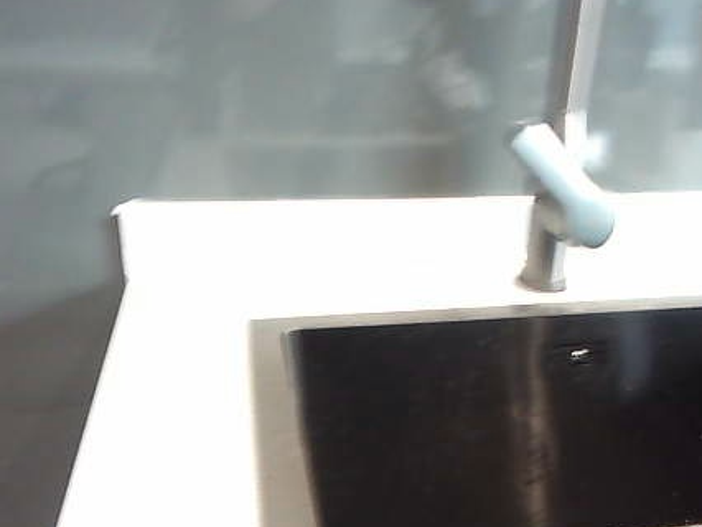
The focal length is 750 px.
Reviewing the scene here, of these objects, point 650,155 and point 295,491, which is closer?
point 295,491

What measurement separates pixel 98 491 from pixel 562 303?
1.182 ft

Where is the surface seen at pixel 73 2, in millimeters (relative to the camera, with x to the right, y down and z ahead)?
(-204, -192, 584)

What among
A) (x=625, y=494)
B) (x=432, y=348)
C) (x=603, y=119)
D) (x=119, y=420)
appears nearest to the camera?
(x=119, y=420)

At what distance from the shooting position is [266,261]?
0.648 m

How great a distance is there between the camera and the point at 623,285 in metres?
0.629

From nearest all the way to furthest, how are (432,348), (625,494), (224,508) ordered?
(224,508) → (432,348) → (625,494)

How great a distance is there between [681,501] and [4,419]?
589 mm

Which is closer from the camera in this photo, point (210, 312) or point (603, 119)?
point (210, 312)

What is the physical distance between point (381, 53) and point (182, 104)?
0.166 metres

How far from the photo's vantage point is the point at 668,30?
25.58 inches

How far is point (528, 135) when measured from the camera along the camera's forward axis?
510 millimetres

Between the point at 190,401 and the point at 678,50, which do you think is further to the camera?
the point at 678,50

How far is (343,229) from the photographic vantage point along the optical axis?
0.649m

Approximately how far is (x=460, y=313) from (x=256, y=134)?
23.0cm

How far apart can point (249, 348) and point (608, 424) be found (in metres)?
0.292

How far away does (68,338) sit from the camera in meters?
0.660

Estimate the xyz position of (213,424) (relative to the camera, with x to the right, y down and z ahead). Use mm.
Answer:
(-74, 87, 404)

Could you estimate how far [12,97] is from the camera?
597 mm

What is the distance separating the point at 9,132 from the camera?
0.604 metres

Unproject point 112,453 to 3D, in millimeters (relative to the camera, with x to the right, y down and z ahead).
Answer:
(-119, 96, 378)

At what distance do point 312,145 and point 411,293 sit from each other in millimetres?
152

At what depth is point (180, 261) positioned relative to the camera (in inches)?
25.17
